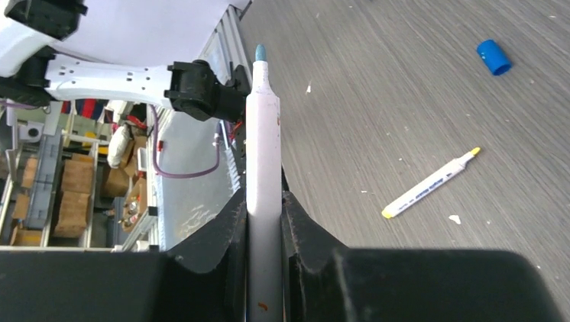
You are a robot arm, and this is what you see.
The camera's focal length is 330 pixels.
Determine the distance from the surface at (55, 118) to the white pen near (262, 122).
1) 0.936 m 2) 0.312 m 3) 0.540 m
1
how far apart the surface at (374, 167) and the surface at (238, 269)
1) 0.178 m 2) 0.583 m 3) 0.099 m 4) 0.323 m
4
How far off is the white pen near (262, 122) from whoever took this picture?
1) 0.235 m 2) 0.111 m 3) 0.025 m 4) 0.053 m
2
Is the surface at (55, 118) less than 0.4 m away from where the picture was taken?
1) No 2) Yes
1
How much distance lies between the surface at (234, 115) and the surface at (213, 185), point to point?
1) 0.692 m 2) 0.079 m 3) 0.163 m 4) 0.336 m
3
